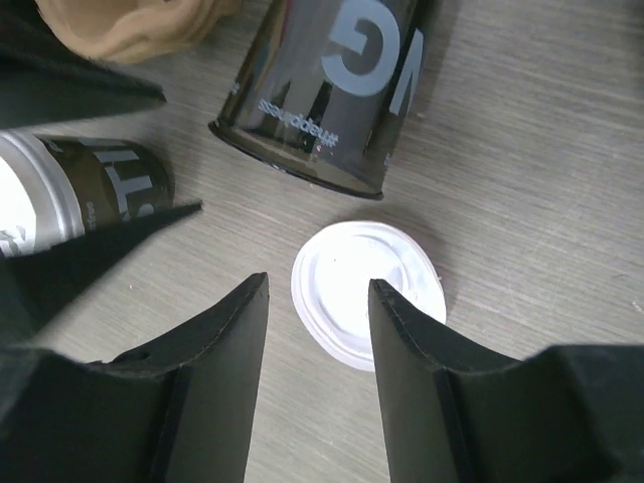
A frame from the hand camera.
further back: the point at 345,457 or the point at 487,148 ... the point at 345,457
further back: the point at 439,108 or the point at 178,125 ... the point at 178,125
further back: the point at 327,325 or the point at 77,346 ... the point at 77,346
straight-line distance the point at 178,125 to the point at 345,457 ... 26.6 centimeters
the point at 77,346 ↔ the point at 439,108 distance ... 39.1 centimeters
